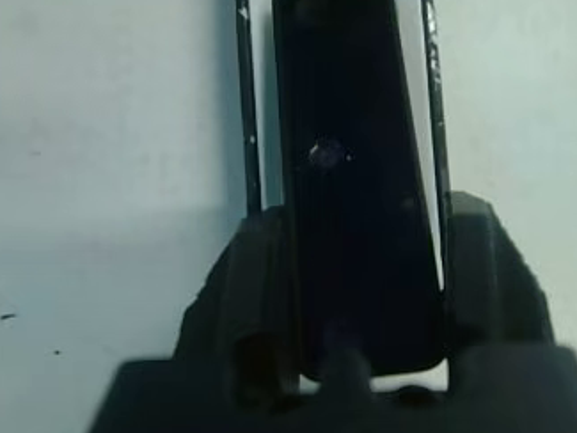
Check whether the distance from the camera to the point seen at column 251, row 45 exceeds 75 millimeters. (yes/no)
yes

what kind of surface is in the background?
plain whitish surface

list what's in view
dark gripper, flat black phone-like object, pale surface

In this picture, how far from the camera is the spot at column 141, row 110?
approx. 156 millimeters

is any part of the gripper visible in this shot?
yes, at the bottom

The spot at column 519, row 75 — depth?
approx. 161 millimeters

